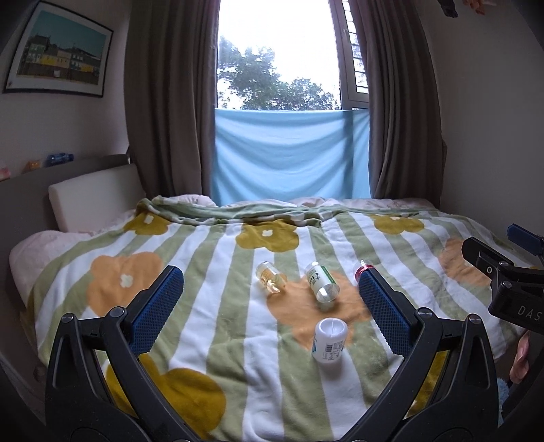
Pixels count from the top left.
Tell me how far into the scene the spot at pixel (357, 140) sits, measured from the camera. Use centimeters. 130.2 centimeters.
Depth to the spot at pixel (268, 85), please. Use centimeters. 121.1 centimeters.
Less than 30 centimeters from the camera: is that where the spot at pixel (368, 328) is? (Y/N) N.
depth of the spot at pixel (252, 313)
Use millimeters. 433 millimeters.
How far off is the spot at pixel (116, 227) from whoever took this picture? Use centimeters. 67.6 centimeters.
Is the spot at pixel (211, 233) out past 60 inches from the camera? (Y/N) N.
